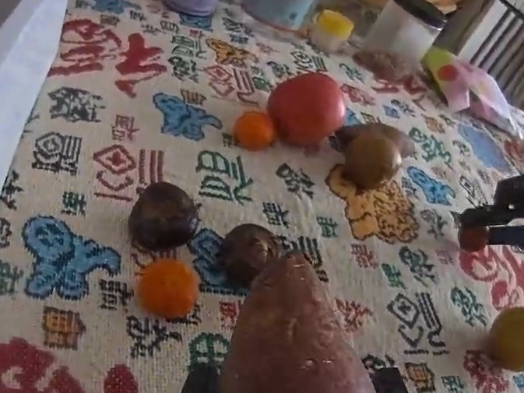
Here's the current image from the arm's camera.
Is the dark brown fruit at (162, 216) down or up from the yellow-green fruit at (521, 332), going by the image?
(1) down
(2) up
=> (2)
Along the horizontal axis of the image, is the dark brown fruit at (162, 216) left or right of the yellow-green fruit at (521, 332)?
(1) right
(2) left
=> (2)
Hey, can you tell me if the dark brown fruit at (162, 216) is wider than 9 cm?
(1) No
(2) Yes
=> (1)
